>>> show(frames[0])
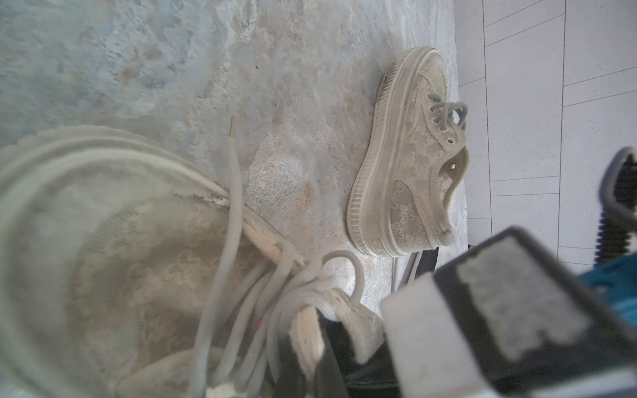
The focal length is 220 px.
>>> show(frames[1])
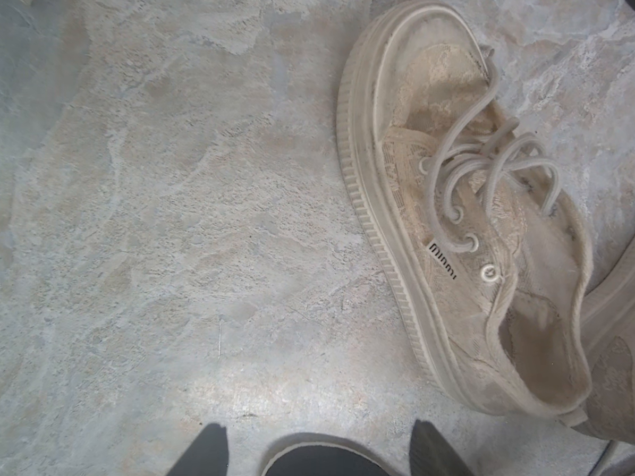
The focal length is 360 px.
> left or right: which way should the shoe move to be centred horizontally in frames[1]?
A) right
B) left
B) left
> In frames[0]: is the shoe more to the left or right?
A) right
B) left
A) right
